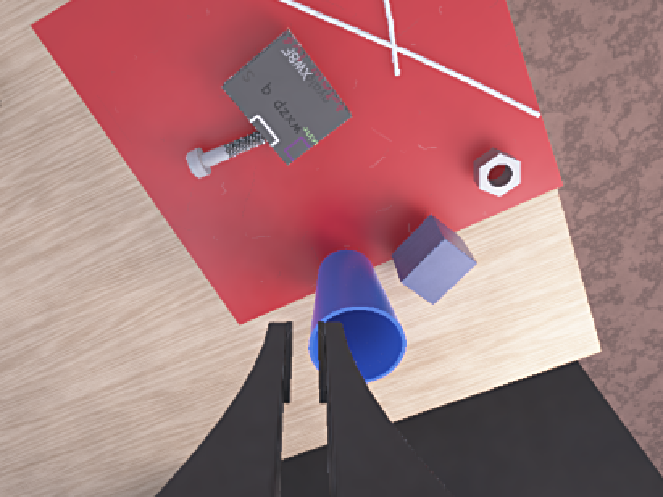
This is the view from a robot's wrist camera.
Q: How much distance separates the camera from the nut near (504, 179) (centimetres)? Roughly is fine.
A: ~42 cm
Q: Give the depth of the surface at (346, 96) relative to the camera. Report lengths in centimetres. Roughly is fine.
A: ~39 cm
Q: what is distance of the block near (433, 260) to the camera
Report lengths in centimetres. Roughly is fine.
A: ~41 cm
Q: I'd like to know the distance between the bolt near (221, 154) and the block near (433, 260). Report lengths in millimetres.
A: ~190 mm
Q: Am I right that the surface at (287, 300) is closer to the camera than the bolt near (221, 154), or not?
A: no
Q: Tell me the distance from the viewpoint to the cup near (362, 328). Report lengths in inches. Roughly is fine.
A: ~17 in
